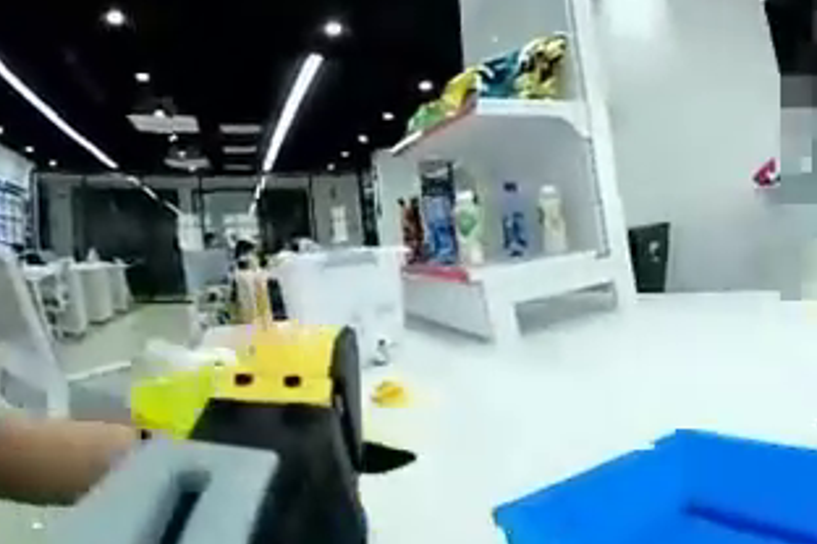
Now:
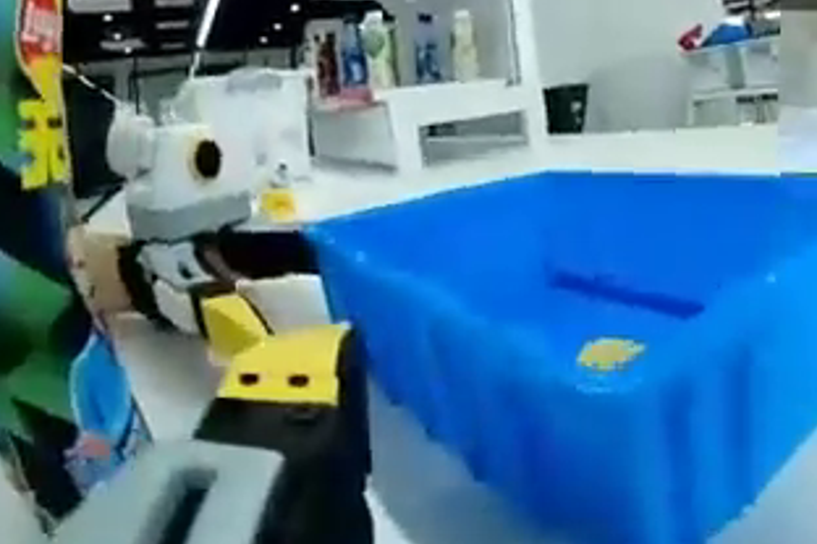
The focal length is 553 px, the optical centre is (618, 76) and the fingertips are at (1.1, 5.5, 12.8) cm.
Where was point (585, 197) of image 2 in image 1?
[715, 454]
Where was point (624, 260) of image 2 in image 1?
[757, 500]
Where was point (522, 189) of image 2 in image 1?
[657, 454]
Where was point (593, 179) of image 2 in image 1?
[721, 440]
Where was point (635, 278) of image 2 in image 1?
[769, 514]
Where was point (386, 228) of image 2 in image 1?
[551, 514]
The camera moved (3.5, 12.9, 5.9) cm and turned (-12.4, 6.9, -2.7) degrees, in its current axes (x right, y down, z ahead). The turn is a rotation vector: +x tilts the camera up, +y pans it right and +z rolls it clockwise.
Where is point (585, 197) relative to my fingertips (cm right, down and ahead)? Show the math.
Same point in image 1: (715, 454)
Lens distortion: too large to triangulate
Depth ≈ 32.3 cm
Right of the camera ≈ -2.0 cm
Down from the camera ≈ 7.2 cm
Offset = (right, down, depth) - fingertips = (-2.0, 7.2, 32.3) - (1.1, 5.5, 12.8) = (-3.1, 1.7, 19.5) cm
Between the fingers? no
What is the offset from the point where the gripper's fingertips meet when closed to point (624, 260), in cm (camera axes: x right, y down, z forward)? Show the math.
Same point in image 1: (757, 500)
Lens distortion: too large to triangulate
Depth ≈ 30.2 cm
Right of the camera ≈ 0.3 cm
Down from the camera ≈ 10.5 cm
Offset = (right, down, depth) - fingertips = (0.3, 10.5, 30.2) - (1.1, 5.5, 12.8) = (-0.8, 5.0, 17.4) cm
Between the fingers? no
